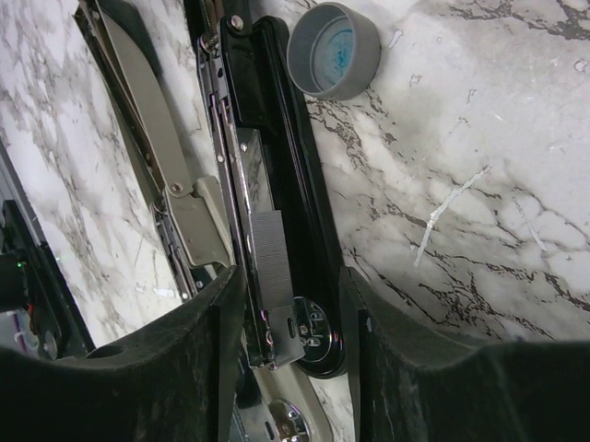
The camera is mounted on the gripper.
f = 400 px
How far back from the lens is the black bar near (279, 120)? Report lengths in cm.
Somewhere near 16.6 centimeters.
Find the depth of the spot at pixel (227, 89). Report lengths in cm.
Looks like 16.0 centimeters.
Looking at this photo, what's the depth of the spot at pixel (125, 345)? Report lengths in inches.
3.1 inches or so.
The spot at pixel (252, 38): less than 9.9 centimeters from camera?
no
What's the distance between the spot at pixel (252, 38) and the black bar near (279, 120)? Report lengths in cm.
~3.5 centimeters
